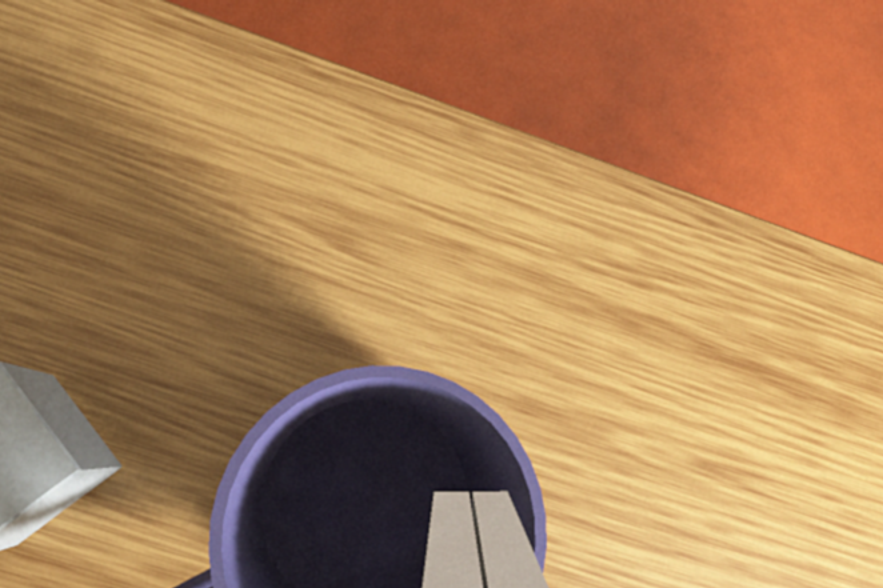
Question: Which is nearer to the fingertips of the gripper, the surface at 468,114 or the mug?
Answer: mug

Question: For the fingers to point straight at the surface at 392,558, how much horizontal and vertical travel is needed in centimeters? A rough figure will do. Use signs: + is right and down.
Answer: [-2, +8]

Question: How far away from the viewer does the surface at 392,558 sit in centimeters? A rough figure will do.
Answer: 25

